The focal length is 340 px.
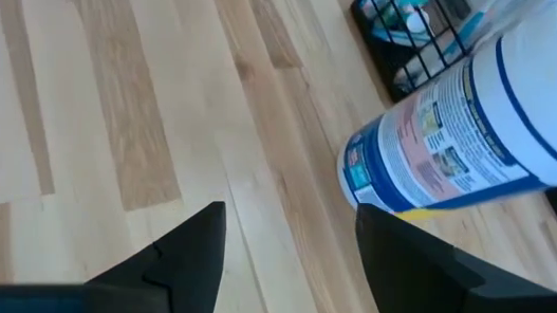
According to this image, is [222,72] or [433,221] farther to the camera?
[433,221]

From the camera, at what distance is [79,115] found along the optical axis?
268 millimetres

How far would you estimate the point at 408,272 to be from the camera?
77mm

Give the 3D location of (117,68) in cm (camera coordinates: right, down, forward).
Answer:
(-14.3, -7.8, 29.6)

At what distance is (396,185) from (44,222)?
270 mm

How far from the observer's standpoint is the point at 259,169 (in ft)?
1.055

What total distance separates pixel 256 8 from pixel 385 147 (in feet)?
0.727

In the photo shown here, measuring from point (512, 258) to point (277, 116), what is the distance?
33.5 centimetres

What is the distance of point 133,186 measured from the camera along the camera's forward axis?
0.877ft

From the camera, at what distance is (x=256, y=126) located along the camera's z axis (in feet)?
1.103

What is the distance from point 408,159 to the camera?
0.889 ft

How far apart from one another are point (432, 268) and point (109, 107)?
28.1cm

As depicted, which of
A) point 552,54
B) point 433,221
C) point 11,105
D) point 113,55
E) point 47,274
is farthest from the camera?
point 433,221

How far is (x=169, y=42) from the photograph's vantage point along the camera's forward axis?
1.075 feet

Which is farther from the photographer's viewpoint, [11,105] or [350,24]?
[350,24]

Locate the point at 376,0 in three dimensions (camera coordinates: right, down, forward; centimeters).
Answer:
(12.0, -19.2, 42.9)

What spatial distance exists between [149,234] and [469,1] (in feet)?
1.363

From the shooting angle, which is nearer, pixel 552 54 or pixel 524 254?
pixel 552 54

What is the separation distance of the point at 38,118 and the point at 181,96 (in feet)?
0.379

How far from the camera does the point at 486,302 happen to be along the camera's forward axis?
0.055 m

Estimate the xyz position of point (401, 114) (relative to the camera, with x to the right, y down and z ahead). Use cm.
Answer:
(9.9, -3.4, 28.5)

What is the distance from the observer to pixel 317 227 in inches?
12.83

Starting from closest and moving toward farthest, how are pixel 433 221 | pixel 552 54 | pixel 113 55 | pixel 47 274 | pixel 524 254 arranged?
1. pixel 552 54
2. pixel 47 274
3. pixel 113 55
4. pixel 433 221
5. pixel 524 254
